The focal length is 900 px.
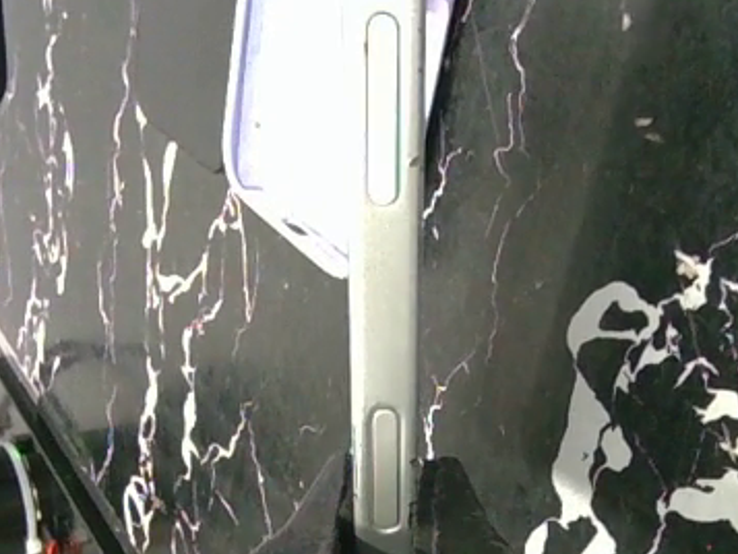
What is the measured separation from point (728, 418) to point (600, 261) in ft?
0.122

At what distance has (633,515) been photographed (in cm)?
16.0

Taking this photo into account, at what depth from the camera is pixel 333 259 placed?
22.5 cm

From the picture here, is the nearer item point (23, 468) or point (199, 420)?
point (199, 420)

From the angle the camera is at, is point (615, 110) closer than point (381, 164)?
No

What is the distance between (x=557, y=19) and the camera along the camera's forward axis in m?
0.169

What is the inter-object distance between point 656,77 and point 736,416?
0.058m

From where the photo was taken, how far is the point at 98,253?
1.250 feet

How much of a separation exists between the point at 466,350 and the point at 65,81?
26.4 centimetres

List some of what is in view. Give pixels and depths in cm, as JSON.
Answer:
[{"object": "slim phone", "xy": [387, 280], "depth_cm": 9.7}]

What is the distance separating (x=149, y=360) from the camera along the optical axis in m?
0.345

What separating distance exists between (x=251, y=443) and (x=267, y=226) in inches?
2.77

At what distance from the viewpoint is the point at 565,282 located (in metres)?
0.171

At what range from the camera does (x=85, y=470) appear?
1.407 ft

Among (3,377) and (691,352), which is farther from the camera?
(3,377)

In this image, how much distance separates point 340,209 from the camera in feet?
0.735

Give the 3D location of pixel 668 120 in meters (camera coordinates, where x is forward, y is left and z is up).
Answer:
(0.149, -0.050, 0.026)

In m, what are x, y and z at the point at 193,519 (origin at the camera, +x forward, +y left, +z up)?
(0.329, 0.064, -0.090)
